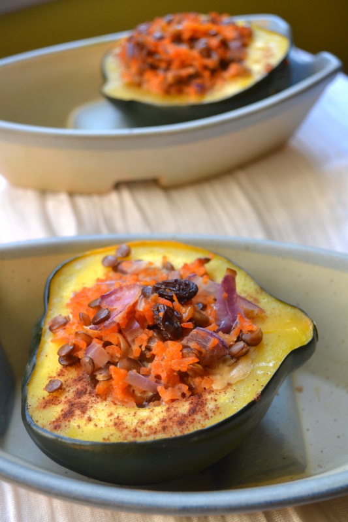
(1) Teleop here, how wide is the acorn squash half at (168,423) so I can set the jaws? Measure in centimeters. Leave out the unit.
Solution: 12.1
(2) longest dimension the raisin at (177,289)
Measure in centimeters. Leave out the unit.
Solution: 1.9
(3) Give me the direct distance from the raisin at (177,289) to the acorn squash half at (168,423). Measure in centimeters. Leave out the unit.
Solution: 6.0
(4) Looking at the raisin at (177,289), how wide is it? Measure in centimeters. Leave out the unit.
Solution: 1.0
(5) Tell me the distance from the viewpoint to the sliced red onion at (227,302). Measure in centimeters. Leave out the unit.
Solution: 37.4
(6) Tell me the width of the stuffed acorn squash at (155,361) in the real world. Measure in centimeters. Leave out the unit.
Solution: 12.1
